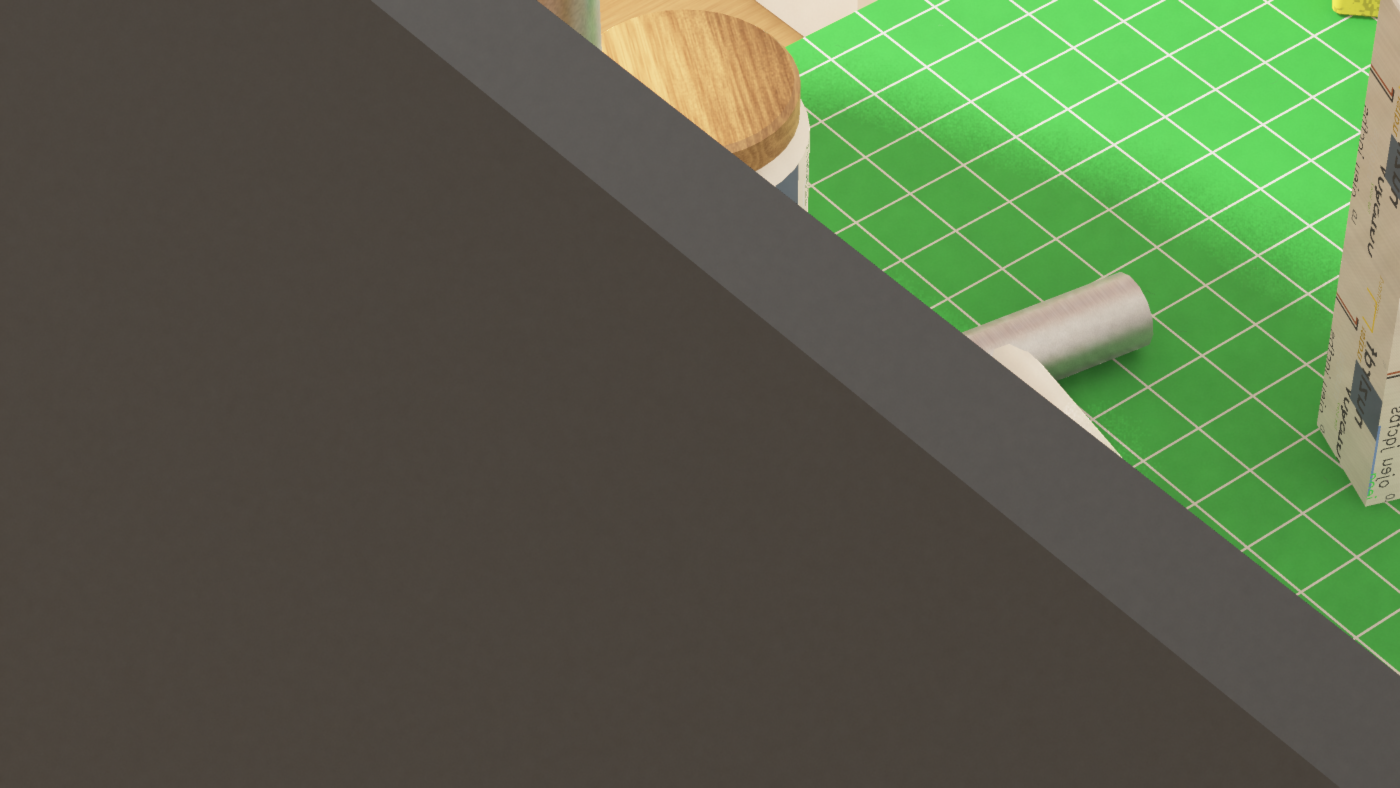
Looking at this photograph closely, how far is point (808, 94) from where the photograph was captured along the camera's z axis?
1.45 meters

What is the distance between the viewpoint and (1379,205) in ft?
4.04

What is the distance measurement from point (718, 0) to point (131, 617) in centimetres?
198.2

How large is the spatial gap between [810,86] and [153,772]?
24.13 inches

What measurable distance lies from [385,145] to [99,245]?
0.450 feet

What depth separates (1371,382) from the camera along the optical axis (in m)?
1.27

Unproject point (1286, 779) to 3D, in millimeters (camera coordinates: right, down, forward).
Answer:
(77, 50, 522)

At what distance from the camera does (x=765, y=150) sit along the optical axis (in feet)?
3.99

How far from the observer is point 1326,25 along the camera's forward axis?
57.98 inches

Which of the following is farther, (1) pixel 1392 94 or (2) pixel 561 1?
(1) pixel 1392 94

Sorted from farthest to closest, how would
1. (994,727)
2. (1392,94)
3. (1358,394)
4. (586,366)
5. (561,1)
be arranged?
(1358,394) > (1392,94) > (561,1) > (586,366) > (994,727)

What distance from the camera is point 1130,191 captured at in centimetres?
140.7

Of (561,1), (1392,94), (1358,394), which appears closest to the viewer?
(561,1)

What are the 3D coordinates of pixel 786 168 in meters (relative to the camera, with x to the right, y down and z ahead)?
(0.027, -0.069, 1.227)

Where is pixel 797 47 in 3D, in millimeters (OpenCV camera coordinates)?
(36, -127, 1464)

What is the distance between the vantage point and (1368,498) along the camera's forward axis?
4.245ft

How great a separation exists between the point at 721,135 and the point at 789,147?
30 millimetres

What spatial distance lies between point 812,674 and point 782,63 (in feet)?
2.09

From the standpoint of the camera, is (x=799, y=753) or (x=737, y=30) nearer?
(x=799, y=753)

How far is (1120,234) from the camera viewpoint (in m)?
1.39

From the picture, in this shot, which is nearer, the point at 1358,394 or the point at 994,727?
the point at 994,727

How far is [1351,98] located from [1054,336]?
0.19m

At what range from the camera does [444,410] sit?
2.223 feet
